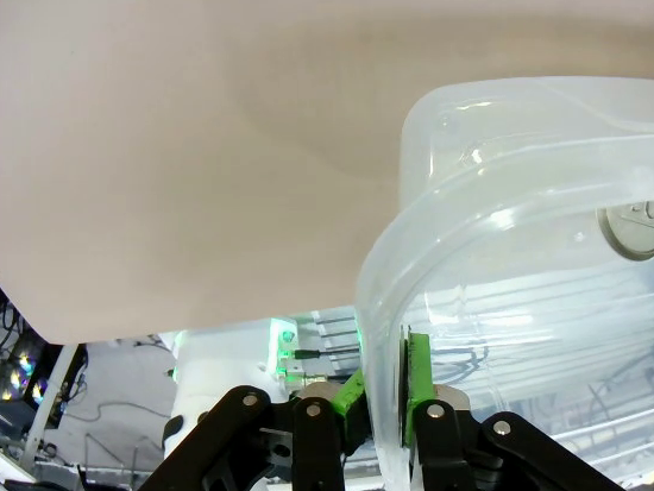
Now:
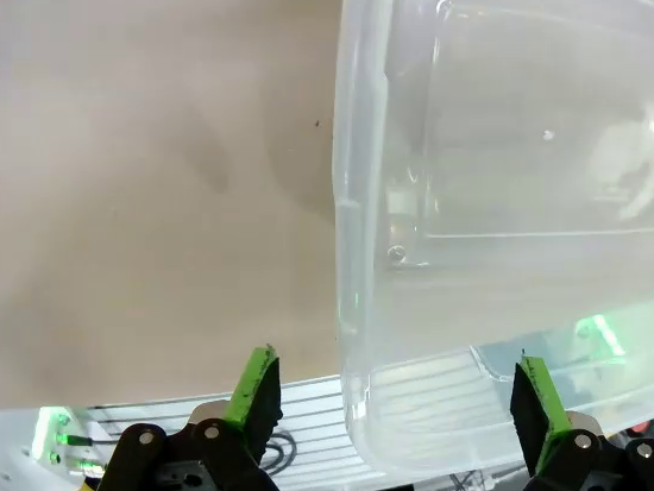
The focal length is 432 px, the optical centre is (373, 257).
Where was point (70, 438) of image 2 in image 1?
[297, 352]
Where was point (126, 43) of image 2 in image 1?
[585, 31]
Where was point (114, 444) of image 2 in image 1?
[337, 355]
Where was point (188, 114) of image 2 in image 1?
[607, 80]
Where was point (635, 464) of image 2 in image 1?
on the gripper
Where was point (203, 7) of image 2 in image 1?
[627, 24]
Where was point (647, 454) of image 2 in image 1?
on the gripper
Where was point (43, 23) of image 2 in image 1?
out of view
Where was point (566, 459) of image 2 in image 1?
on the gripper
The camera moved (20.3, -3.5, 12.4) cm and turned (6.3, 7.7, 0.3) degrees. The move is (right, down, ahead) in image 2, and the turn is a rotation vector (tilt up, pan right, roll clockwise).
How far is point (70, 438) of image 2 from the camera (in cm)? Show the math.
Match in image 1: (297, 352)
Lens distortion: too large to triangulate
Depth: about 41.6 cm
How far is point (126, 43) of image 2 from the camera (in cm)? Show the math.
Match in image 1: (585, 31)
Lens distortion: too large to triangulate
Depth: about 13.7 cm
